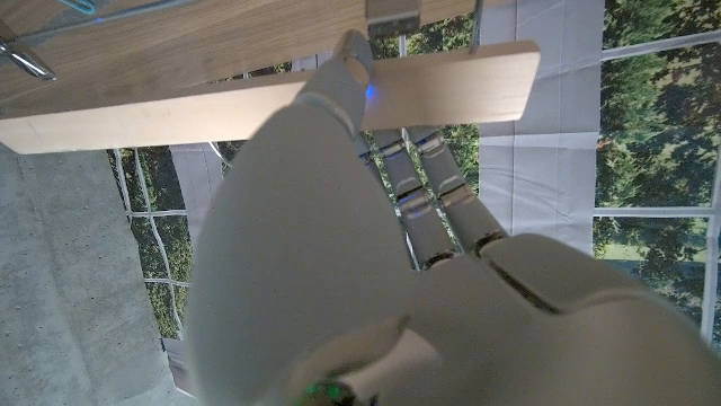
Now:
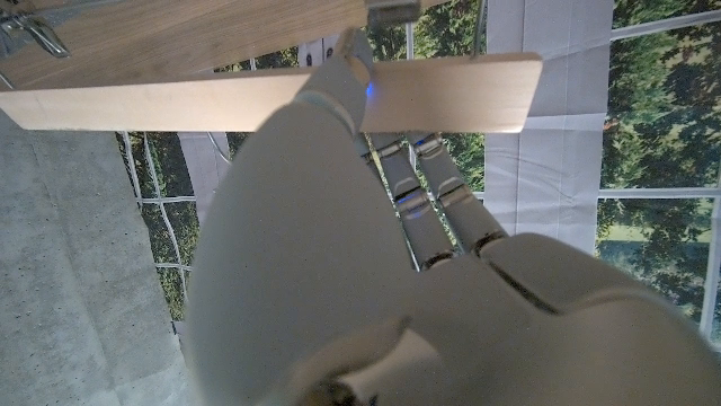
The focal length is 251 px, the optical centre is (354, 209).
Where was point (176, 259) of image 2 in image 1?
[166, 274]
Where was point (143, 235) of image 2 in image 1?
[132, 248]
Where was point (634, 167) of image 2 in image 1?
[628, 186]
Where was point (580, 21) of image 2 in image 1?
[571, 42]
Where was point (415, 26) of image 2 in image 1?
[408, 44]
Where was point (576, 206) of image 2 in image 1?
[571, 225]
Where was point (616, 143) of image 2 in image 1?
[610, 162]
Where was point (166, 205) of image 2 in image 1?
[156, 219]
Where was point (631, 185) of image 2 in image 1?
[626, 204]
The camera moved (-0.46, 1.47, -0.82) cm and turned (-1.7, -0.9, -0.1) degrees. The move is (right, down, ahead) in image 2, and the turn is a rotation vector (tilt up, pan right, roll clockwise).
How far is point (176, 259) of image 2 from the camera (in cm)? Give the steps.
Match in image 1: (166, 274)
Lens distortion: small
With the camera's turn undone = (166, 274) rotated by (1.7, 0.9, 0.1) degrees = (173, 265)
Disparity in y = 265 - 259 = 6 px, too small to triangulate
Estimated depth: about 78.7 cm
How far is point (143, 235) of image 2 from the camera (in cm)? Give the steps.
Match in image 1: (132, 248)
Lens distortion: small
With the camera's turn undone = (132, 248) rotated by (1.7, 0.9, 0.1) degrees = (140, 240)
Disparity in y = 240 - 235 = 5 px, too small to triangulate
Estimated depth: about 83.3 cm
